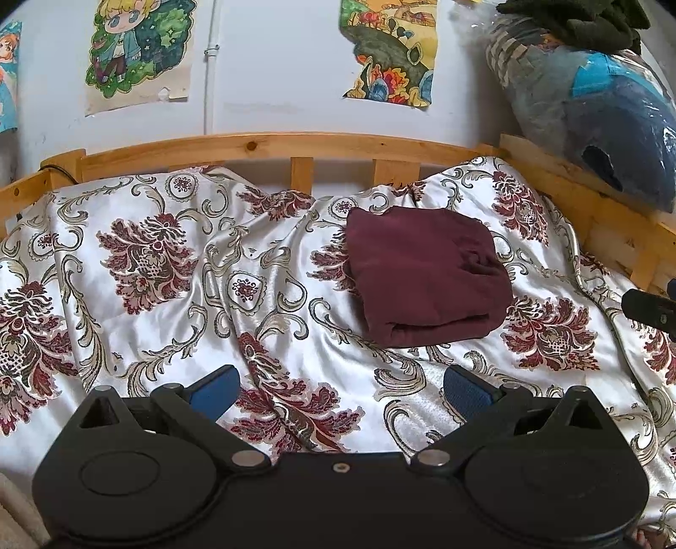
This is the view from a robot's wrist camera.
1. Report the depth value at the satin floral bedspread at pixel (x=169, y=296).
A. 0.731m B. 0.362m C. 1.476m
B
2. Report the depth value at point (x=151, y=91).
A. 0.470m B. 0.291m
A
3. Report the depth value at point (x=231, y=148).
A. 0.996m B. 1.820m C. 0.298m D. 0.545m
D
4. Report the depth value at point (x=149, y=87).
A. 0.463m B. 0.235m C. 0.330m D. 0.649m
A
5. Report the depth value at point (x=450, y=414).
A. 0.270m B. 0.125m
A
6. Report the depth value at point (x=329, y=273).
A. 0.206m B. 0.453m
B
